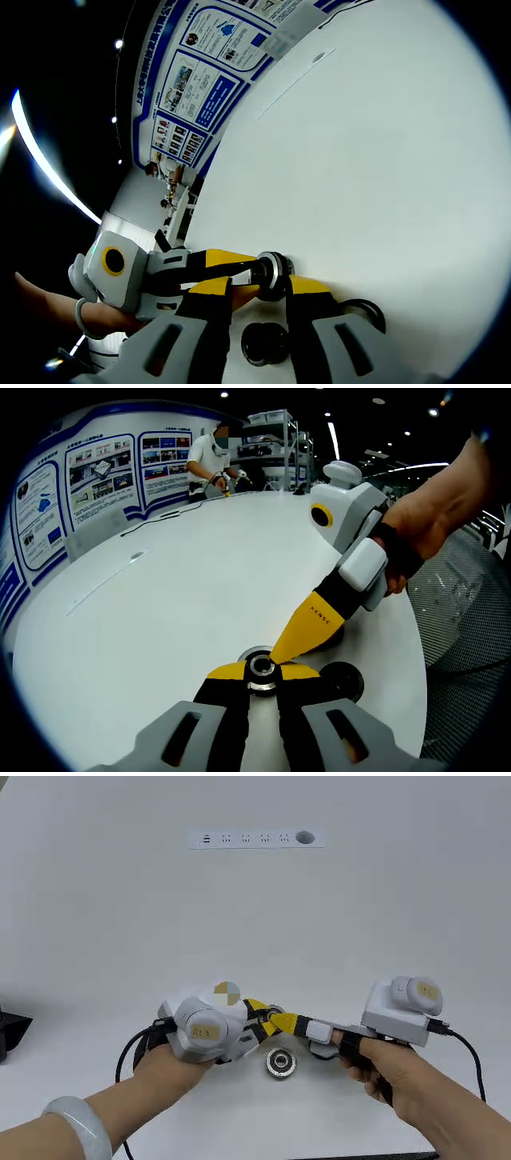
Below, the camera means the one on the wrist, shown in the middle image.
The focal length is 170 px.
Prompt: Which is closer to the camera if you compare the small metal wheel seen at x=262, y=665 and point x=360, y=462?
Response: small metal wheel seen at x=262, y=665

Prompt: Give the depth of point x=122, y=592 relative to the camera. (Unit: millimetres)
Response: 238

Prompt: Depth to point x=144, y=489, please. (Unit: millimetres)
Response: 1549

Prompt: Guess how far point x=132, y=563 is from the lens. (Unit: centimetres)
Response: 33.4

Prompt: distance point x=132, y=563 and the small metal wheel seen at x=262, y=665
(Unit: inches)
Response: 15.7

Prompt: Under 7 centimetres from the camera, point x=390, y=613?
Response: nope

